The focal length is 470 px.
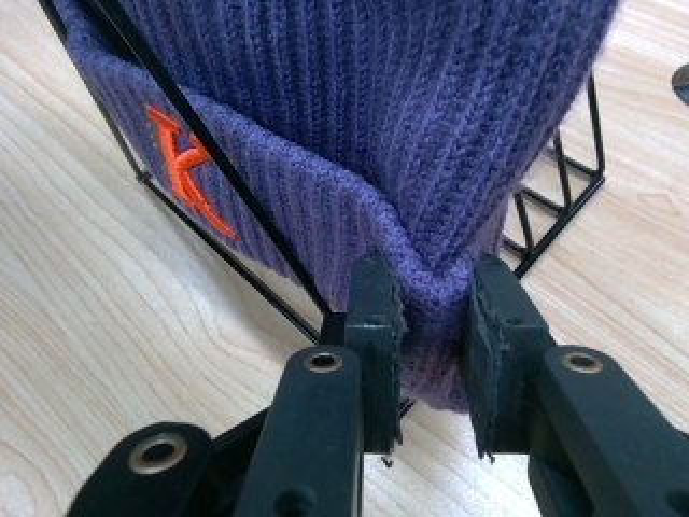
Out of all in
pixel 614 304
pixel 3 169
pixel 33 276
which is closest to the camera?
pixel 614 304

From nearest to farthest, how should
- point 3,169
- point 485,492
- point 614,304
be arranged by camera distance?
point 485,492, point 614,304, point 3,169

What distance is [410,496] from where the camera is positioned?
168 millimetres

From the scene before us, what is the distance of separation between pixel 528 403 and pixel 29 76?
14.96 inches

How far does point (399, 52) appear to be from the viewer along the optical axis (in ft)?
0.263

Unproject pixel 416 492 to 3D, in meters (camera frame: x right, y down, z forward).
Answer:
(0.027, 0.085, 0.168)

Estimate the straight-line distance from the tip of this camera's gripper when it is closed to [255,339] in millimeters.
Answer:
116

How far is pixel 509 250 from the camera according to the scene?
0.699ft

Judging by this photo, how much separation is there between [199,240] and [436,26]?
0.626 ft

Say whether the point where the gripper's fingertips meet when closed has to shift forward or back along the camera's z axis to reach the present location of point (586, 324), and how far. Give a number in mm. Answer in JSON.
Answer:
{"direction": "forward", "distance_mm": 80}

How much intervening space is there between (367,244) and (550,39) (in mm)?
47

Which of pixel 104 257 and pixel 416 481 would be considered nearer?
pixel 416 481

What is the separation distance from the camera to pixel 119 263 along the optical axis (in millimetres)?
239

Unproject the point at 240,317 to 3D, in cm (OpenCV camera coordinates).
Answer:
(-4.6, 2.7, 21.5)

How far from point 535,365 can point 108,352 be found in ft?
0.654

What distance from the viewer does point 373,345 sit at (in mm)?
69

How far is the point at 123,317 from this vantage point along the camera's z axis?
8.79 inches

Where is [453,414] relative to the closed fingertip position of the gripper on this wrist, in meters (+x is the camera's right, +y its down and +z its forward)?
(0.024, 0.053, 0.069)

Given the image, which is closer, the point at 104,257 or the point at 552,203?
the point at 552,203

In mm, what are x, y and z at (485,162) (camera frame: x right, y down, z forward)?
(22, -15, 72)

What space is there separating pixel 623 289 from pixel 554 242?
3.6cm

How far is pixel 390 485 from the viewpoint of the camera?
0.560 feet

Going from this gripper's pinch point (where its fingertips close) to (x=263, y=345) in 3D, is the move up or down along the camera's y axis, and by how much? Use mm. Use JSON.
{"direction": "down", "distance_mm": 29}

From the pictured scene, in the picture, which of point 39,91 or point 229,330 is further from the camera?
point 39,91

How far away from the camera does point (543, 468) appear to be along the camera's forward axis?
0.068 meters

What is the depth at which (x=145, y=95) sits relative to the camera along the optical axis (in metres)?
0.127

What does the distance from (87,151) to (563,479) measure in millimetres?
300
